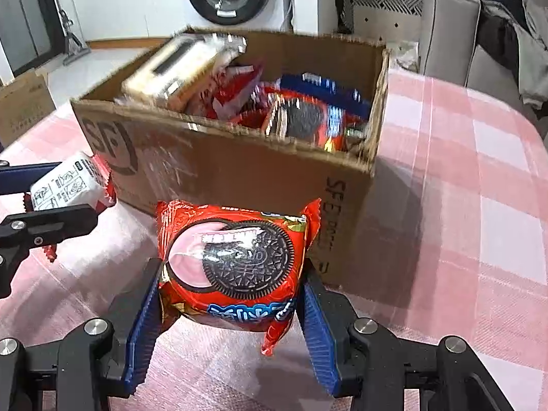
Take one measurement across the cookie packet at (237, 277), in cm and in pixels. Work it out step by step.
Actual size ≈ 4.9 cm
Edges: (159, 278), (300, 277)
Size in pixels = √((300 - 159)² + (278 - 277)²) = 141 px
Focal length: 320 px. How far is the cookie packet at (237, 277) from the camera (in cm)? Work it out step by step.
Distance = focal length × actual size / size in pixels = 320 × 4.9 / 141 = 11.1 cm
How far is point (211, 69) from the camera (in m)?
0.25
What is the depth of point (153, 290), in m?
0.10
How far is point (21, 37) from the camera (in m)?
2.27
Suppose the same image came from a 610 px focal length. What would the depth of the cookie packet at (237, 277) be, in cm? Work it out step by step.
Distance = focal length × actual size / size in pixels = 610 × 4.9 / 141 = 21.2 cm
